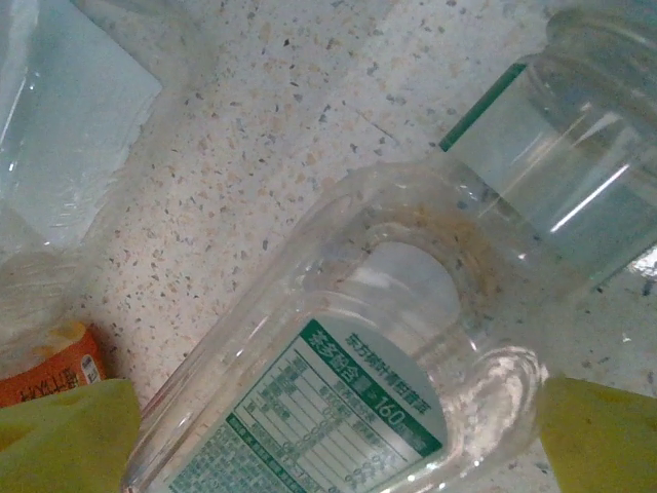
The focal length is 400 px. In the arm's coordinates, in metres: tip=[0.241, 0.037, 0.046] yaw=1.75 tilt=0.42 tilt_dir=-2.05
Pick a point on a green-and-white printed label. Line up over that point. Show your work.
Green-and-white printed label: pixel (341, 416)
Going straight down, the gripper lands at: (335, 399)
Gap right in the image ≈ 0.008 m
Gap up in the image ≈ 0.012 m (measured parallel to the ground, though from here the point appears below the landing spot)
Image right, in the arm's axes = (cos(yaw), sin(yaw)) = (cos(1.75), sin(1.75)) = (-0.178, 0.984)
Image up, in the arm's axes = (-sin(yaw), cos(yaw)) = (-0.984, -0.178)
Move = gap right · image right + gap up · image up = 0.008 · (-0.178, 0.984) + 0.012 · (-0.984, -0.178) = (-0.013, 0.006) m
Goal = tip + move = (0.241, 0.037) + (-0.013, 0.006) = (0.228, 0.043) m
Length of the move = √((-0.013)² + 0.006²) = 0.014 m
Lined up before moving (within 0.02 m)? 0.014 < 0.02, so yes
